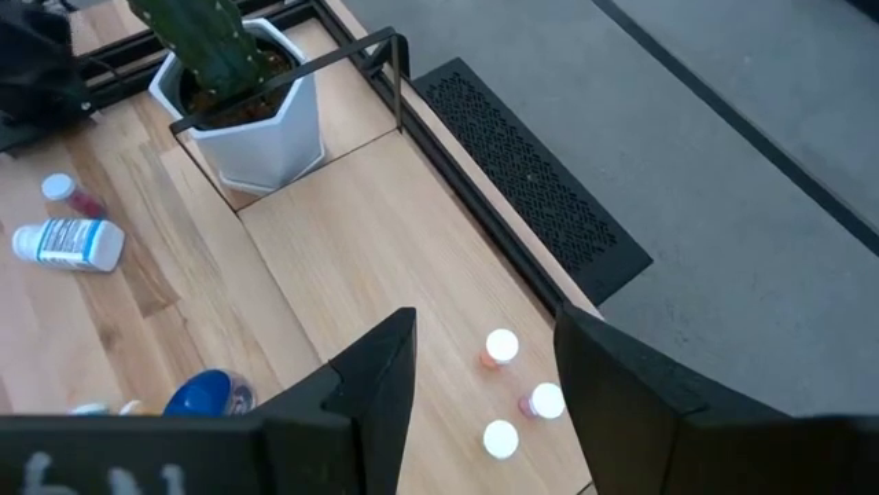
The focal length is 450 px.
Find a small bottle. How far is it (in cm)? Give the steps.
Position in the image: (72, 242)
Edges: (66, 268), (69, 219)
Span in pixels = √((69 - 66)² + (268 - 219)²) = 49 px
Actual span ≈ 5.2 cm
Distance from the camera = focal length · actual span / span in pixels = 450 · 5.2 / 49 = 47.8 cm
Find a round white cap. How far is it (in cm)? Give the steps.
Position in the image: (499, 437)
Edges: (487, 426), (512, 451)
Span in pixels = √((512 - 487)² + (451 - 426)²) = 35 px
Actual span ≈ 2.6 cm
Distance from the camera = focal length · actual span / span in pixels = 450 · 2.6 / 35 = 33.4 cm
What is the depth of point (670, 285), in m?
1.413
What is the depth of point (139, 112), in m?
0.561
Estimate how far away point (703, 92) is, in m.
1.753
